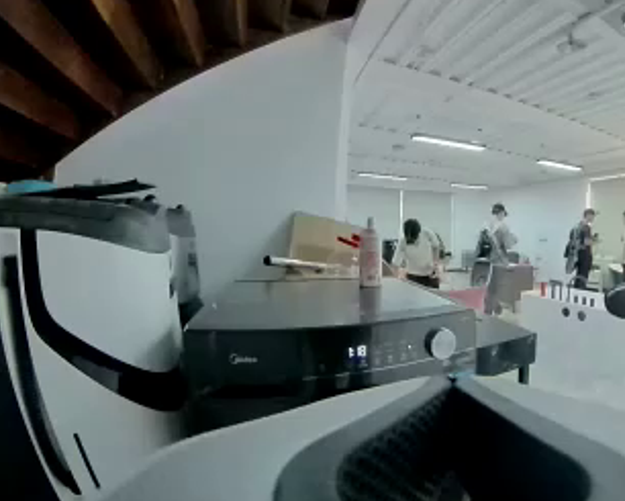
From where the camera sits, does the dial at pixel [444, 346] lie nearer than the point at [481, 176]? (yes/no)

Yes.

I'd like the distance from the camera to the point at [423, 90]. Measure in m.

Estimated at 3.04 meters.

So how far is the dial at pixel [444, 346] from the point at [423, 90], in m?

Somewhere around 3.27 meters.

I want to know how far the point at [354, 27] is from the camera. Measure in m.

Depth: 1.87 meters.

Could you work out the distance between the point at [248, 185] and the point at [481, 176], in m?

Estimated: 4.12 meters.

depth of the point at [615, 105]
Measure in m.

Somewhere near 2.14 meters.

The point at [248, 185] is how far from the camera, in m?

It's roughly 1.98 meters from the lens.

